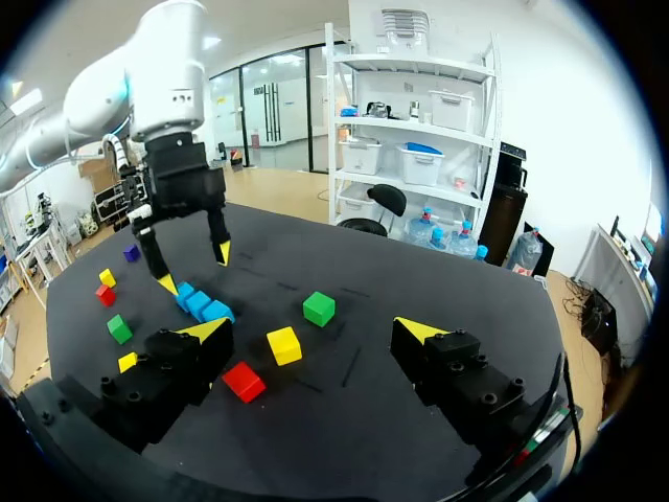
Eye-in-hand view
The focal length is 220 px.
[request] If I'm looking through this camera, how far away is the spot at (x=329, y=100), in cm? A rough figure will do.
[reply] Approximately 129 centimetres.
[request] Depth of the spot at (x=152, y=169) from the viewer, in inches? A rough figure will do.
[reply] Around 7 inches.
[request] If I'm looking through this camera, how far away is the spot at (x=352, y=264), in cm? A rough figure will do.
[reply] Approximately 39 centimetres.
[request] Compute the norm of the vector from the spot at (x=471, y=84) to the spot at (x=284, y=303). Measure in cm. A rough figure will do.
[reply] Straight line: 190 centimetres.
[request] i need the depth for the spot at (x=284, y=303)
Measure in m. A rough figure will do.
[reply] 0.31 metres from the camera.
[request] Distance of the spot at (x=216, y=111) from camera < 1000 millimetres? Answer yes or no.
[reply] No.
